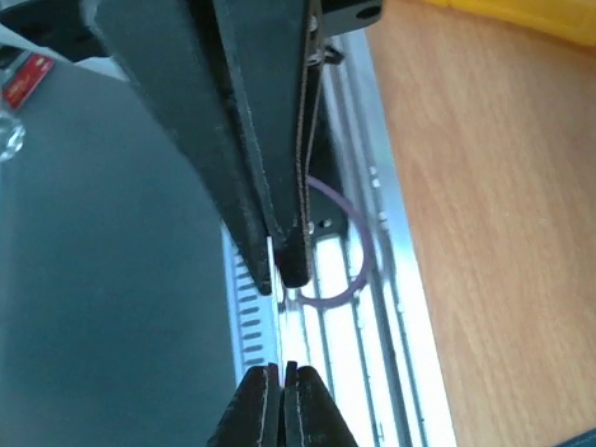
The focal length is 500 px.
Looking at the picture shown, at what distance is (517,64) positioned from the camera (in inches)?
16.17

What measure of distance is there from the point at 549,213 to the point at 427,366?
0.14 m

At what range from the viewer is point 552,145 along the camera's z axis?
0.38 metres

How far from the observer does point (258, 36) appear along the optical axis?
0.10m

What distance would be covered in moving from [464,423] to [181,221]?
31.1 cm

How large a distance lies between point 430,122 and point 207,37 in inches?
13.66

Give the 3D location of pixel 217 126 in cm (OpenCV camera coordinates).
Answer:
(-1.8, -2.1, 10.9)

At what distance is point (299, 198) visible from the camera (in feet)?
0.38

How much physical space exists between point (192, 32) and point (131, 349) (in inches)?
17.08

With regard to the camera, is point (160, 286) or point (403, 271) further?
point (160, 286)

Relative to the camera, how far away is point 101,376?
48.7 cm

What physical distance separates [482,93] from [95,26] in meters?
0.37

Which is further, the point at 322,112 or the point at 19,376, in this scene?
the point at 19,376

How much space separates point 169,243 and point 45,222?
0.635ft

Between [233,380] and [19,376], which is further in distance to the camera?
[19,376]

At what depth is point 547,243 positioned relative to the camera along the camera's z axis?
0.36m

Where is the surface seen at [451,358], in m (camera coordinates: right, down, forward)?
(0.112, 0.098, 0.369)

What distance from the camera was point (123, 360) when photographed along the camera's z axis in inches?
18.95

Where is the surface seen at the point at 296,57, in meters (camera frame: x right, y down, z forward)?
(0.000, -0.035, 0.105)

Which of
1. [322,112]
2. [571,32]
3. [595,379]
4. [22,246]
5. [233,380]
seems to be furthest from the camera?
[22,246]

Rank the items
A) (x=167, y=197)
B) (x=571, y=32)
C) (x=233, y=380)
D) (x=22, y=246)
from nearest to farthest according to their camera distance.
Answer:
(x=571, y=32) → (x=233, y=380) → (x=167, y=197) → (x=22, y=246)

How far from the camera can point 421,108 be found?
0.43 meters

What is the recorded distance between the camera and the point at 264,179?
0.11m
